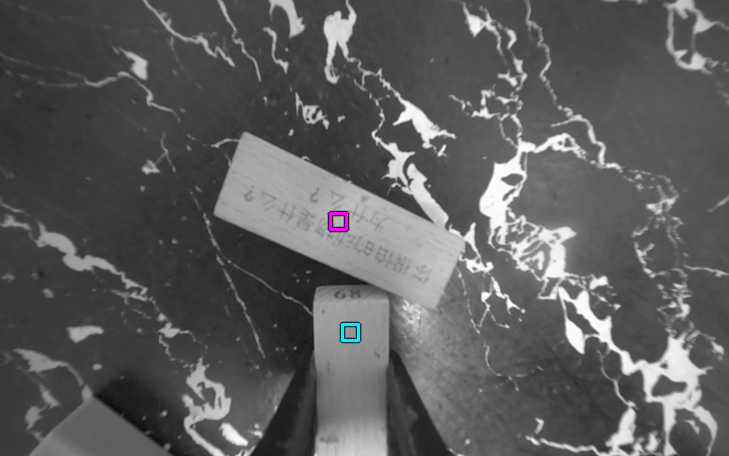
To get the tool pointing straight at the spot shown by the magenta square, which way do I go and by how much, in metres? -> 0.006 m to the left, 0.054 m up
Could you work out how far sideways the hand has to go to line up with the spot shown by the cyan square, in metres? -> 0.002 m to the left
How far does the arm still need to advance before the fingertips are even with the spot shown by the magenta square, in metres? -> 0.007 m
